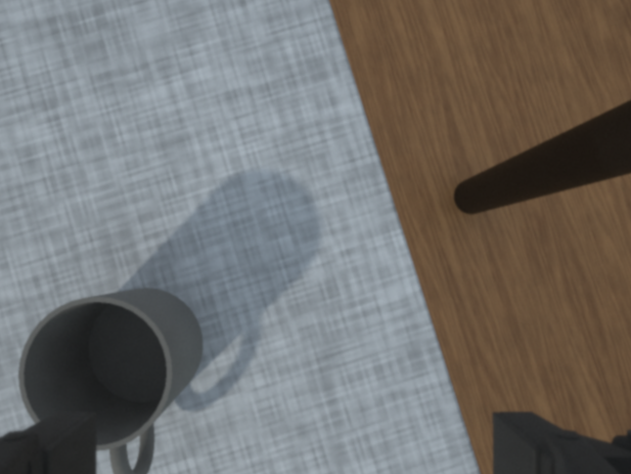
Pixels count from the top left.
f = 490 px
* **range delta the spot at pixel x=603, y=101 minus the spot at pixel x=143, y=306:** 0.966 metres.
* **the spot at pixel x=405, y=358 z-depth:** 0.370 metres.
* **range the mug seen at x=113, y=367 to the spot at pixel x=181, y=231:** 0.112 metres.
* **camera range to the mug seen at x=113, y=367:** 0.360 metres.
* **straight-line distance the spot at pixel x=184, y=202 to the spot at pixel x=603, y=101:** 1.261 metres.
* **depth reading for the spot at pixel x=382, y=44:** 1.246 metres.
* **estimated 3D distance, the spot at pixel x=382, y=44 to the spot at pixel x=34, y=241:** 1.080 metres.
